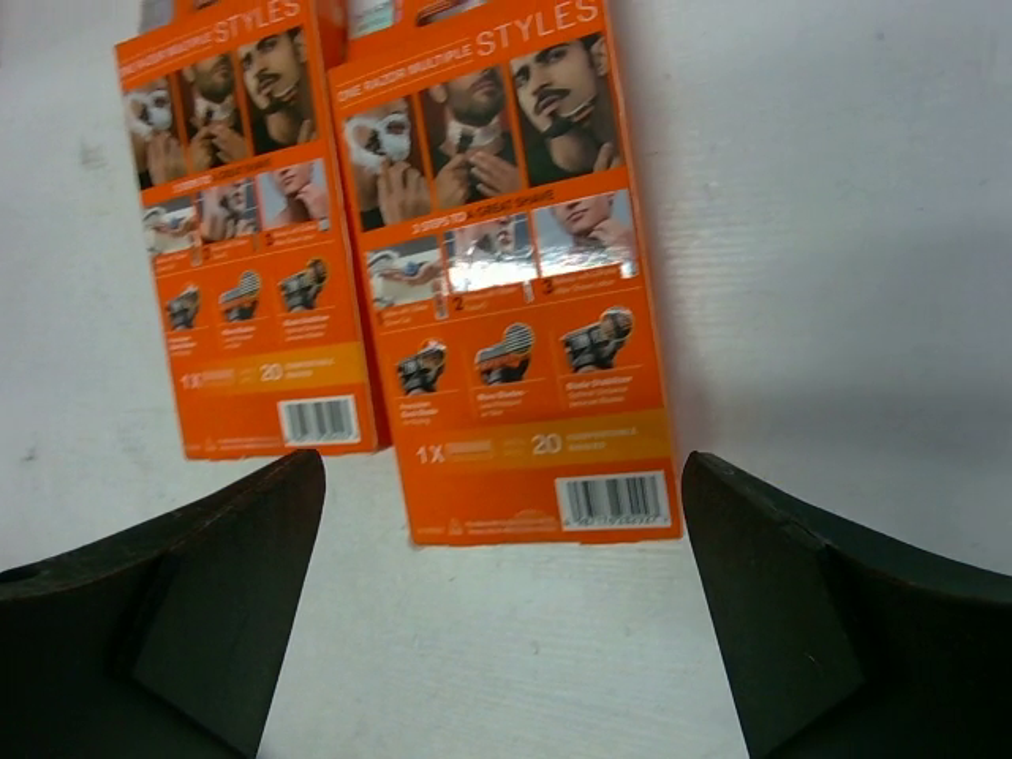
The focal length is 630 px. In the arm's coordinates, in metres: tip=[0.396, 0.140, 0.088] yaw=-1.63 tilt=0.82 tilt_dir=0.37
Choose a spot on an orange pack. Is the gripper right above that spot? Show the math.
Orange pack: at (483, 138)
Where the gripper would land: (561, 414)
Gap right in the picture ≈ -0.027 m
Gap up in the picture ≈ 0.087 m
Picture right, in the arm's axes = (cos(yaw), sin(yaw)) = (cos(-1.63), sin(-1.63)) = (-0.059, -0.998)
Picture up, in the arm's axes = (-sin(yaw), cos(yaw)) = (0.998, -0.059)
Move = gap right × picture right + gap up × picture up = -0.027 × (-0.059, -0.998) + 0.087 × (0.998, -0.059) = (0.088, 0.022) m
New position = tip + move = (0.396, 0.140) + (0.088, 0.022) = (0.484, 0.162) m
Length of the move = √(0.088² + 0.022²) = 0.091 m
Lined up (within 0.02 m)? 0.091 ≥ 0.02, so no
